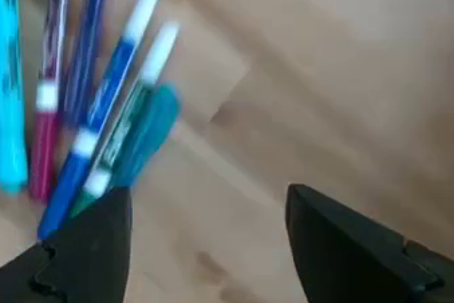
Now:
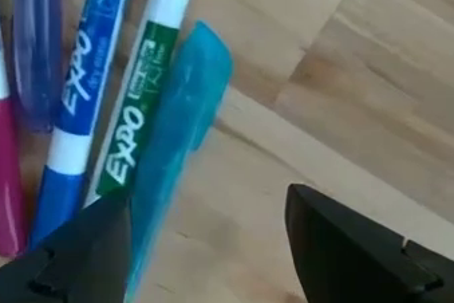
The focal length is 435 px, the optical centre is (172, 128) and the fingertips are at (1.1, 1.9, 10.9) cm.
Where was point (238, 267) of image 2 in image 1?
[173, 233]
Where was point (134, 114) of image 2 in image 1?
[124, 127]
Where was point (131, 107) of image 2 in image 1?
[123, 123]
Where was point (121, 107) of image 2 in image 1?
[117, 123]
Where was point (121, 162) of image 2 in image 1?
[113, 152]
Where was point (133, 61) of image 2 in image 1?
[127, 99]
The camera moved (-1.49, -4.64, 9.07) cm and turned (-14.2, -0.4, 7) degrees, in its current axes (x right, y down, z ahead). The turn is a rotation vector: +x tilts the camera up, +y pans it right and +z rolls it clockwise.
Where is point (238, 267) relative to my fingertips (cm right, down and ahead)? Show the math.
Same point in image 1: (173, 233)
Lens distortion: small
Corrected for the turn = (173, 233) rotated by (14.2, 0.4, -7) degrees = (182, 122)
Shift in y = 122 - 267 = -145 px
Pixels from centre = 122 - 128 = -6 px
Depth = (focal length × move down - pixels from centre × move ahead) / shift = (435 × (-4.64) - (-6) × 9.07) / (-145) = (-2018.4 - (-54.42)) / (-145) = -1963.98 / (-145) = 13.5 cm
Right of the camera = (x - centre x) × depth / focal length = (238 - 172) × 13.5 / 435 = 2.0 cm
Down from the camera = (y - centre y) × depth / focal length = (267 - 128) × 13.5 / 435 = 4.3 cm
From the fingertips = (right, down, depth) - fingertips = (2.0, 4.3, 13.5) - (1.1, 1.9, 10.9) = (0.9, 2.4, 2.6) cm
Would closing now pinch that exact spot? no
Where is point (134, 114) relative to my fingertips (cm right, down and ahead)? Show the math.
Same point in image 1: (124, 127)
Lens distortion: small
Corrected for the turn = (124, 127) rotated by (14.2, 0.4, -7) degrees = (119, 23)
Shift in y = 23 - 114 = -91 px
Pixels from centre = 23 - 128 = -105 px
Depth = (focal length × move down - pixels from centre × move ahead) / shift = (435 × (-4.64) - (-105) × 9.07) / (-91) = (-2018.4 - (-952.35)) / (-91) = -1066.05 / (-91) = 11.7 cm
Right of the camera = (x - centre x) × depth / focal length = (134 - 172) × 11.7 / 435 = -1.0 cm
Down from the camera = (y - centre y) × depth / focal length = (114 - 128) × 11.7 / 435 = -0.4 cm
From the fingertips = (right, down, depth) - fingertips = (-1.0, -0.4, 11.7) - (1.1, 1.9, 10.9) = (-2.1, -2.3, 0.8) cm
Would closing now pinch that exact spot? no
